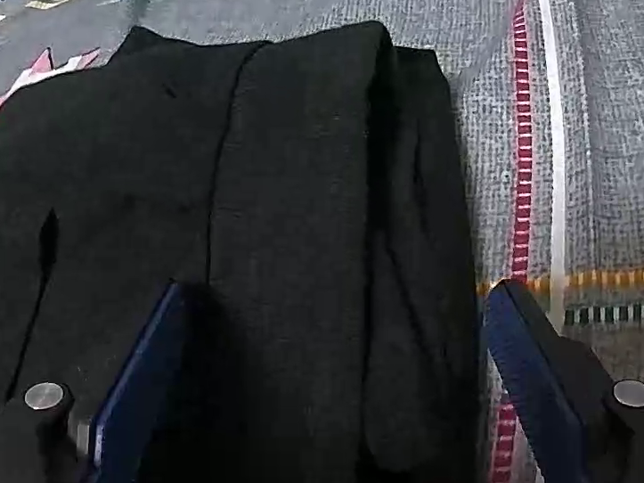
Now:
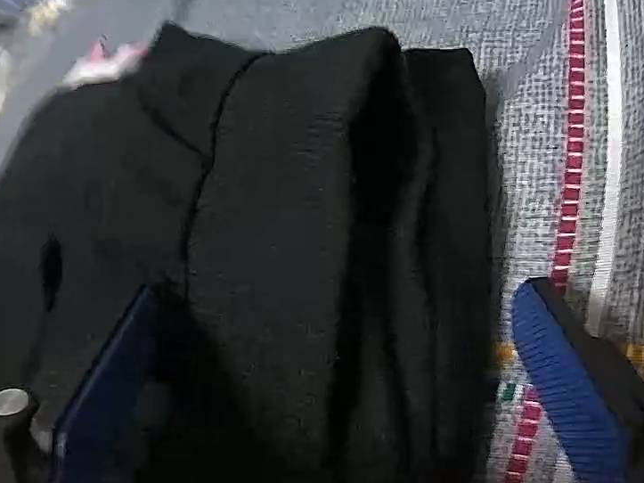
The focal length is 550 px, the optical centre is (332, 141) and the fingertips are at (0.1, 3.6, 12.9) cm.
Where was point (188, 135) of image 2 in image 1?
[199, 110]
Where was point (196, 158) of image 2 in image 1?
[210, 132]
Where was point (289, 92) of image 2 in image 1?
[301, 71]
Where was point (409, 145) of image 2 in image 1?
[404, 117]
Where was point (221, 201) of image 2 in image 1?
[238, 176]
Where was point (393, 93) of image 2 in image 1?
[385, 79]
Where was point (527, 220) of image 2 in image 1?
[490, 185]
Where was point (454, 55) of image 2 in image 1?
[422, 54]
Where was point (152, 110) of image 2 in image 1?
[162, 85]
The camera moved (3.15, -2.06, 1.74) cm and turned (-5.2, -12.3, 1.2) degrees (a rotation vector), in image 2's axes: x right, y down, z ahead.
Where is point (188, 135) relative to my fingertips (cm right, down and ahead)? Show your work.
In image 1: (199, 110)
Lens distortion: small
Without the rotation = (199, 110) rotated by (5.2, 12.3, -1.2) degrees = (318, 62)
Disparity in x = 318 - 188 = 130 px
Pixels from centre = 318 - 332 = -14 px
Depth = (focal length * move right - pixels from centre * move ahead) / disparity = (550 * 3.15 - (-14) * 1.74) / 130 = (1732.5 - (-24.36)) / 130 = 1756.86 / 130 = 13.5 cm
Right of the camera = (x - centre x) * depth / focal length = (188 - 332) * 13.5 / 550 = -3.5 cm
Down from the camera = (y - centre y) * depth / focal length = (135 - 141) * 13.5 / 550 = -0.1 cm
From the fingertips = (right, down, depth) - fingertips = (-3.5, -0.1, 13.5) - (0.1, 3.6, 12.9) = (-3.6, -3.7, 0.6) cm
Between the fingers? no
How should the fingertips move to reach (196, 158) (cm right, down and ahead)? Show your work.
In image 1: (210, 132)
Lens distortion: small
Without the rotation = (210, 132) rotated by (5.2, 12.3, -1.2) degrees = (329, 84)
Disparity in x = 329 - 196 = 133 px
Pixels from centre = 329 - 332 = -3 px
Depth = (focal length * move right - pixels from centre * move ahead) / disparity = (550 * 3.15 - (-3) * 1.74) / 133 = (1732.5 - (-5.22)) / 133 = 1737.72 / 133 = 13.1 cm
Right of the camera = (x - centre x) * depth / focal length = (196 - 332) * 13.1 / 550 = -3.2 cm
Down from the camera = (y - centre y) * depth / focal length = (158 - 141) * 13.1 / 550 = 0.4 cm
From the fingertips = (right, down, depth) - fingertips = (-3.2, 0.4, 13.1) - (0.1, 3.6, 12.9) = (-3.3, -3.2, 0.2) cm
Between the fingers? no
